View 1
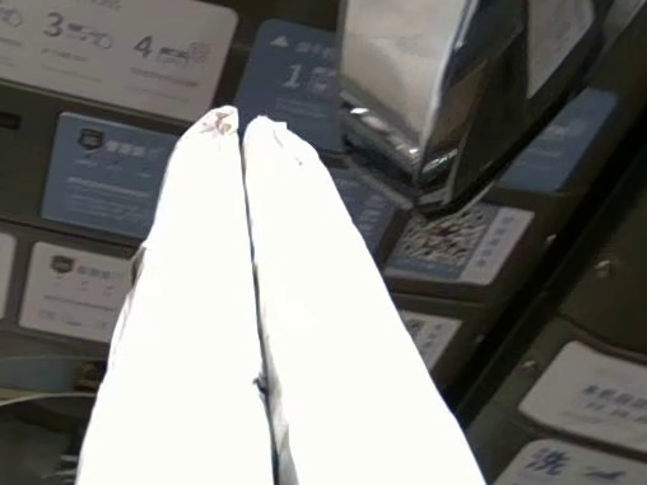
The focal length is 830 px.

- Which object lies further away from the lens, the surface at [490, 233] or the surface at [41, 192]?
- The surface at [490, 233], I'd say.
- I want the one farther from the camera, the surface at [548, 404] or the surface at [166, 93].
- I'd go with the surface at [548, 404].
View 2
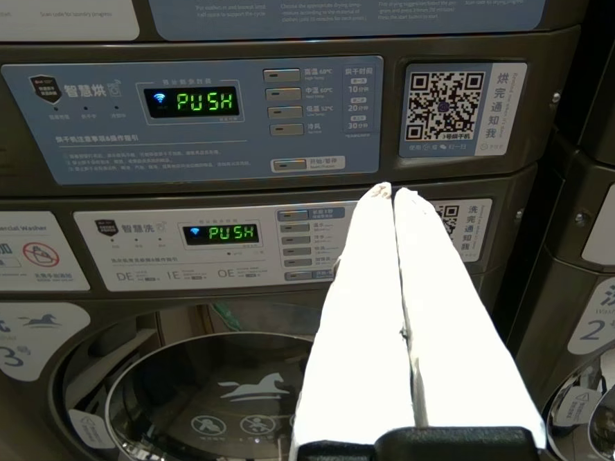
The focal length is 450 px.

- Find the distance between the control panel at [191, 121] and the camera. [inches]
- Around 14.8 inches.
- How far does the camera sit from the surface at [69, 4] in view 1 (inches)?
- It's about 21.4 inches away.
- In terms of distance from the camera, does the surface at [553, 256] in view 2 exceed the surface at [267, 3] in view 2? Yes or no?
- Yes.
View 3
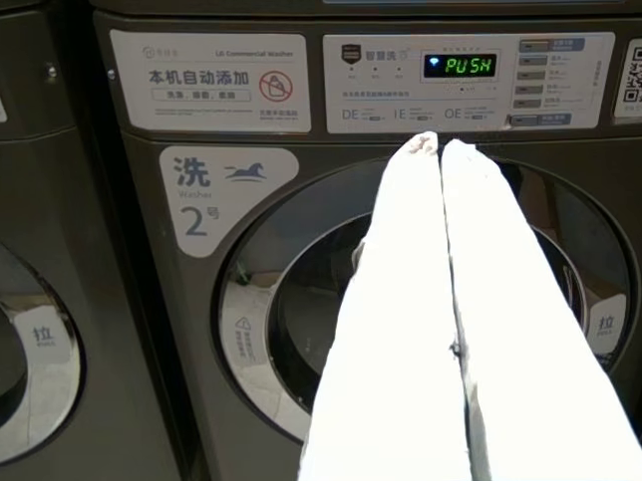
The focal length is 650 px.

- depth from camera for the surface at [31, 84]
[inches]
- Around 27.0 inches.
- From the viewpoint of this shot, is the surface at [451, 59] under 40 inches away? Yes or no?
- Yes.
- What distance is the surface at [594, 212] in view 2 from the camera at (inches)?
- 18.1 inches or so.
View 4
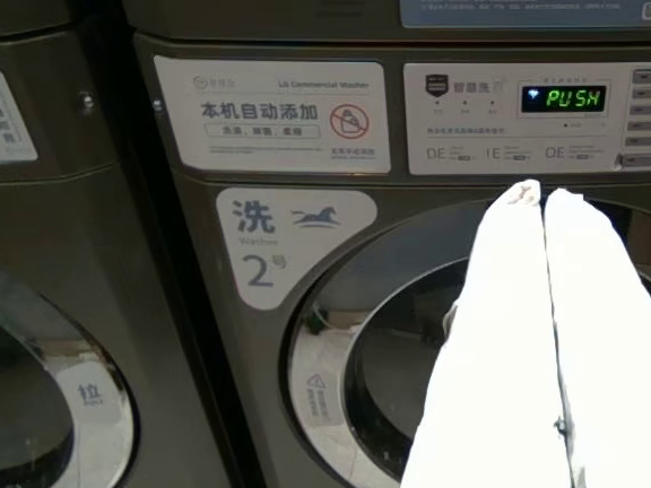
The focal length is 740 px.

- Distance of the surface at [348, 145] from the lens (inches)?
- It's about 25.8 inches away.
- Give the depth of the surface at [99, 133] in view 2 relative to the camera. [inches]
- Its depth is about 15.2 inches.
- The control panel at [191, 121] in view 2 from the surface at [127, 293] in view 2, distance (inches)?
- Around 8.9 inches.
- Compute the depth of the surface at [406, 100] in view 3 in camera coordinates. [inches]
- About 25.3 inches from the camera.
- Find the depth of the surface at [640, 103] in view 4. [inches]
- About 23.1 inches from the camera.
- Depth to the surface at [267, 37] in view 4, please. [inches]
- I'd say 23.9 inches.
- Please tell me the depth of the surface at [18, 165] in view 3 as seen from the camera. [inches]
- That's 29.1 inches.
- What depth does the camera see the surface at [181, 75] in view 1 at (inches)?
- The surface at [181, 75] in view 1 sits about 23.3 inches away.
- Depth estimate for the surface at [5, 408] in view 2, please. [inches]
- Depth: 26.8 inches.
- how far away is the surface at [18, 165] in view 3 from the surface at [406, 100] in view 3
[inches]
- The distance is about 16.8 inches.
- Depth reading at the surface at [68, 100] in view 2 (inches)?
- Estimated at 14.5 inches.
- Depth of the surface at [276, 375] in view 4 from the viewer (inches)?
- Looks like 34.0 inches.
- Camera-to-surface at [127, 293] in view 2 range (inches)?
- Roughly 20.0 inches.
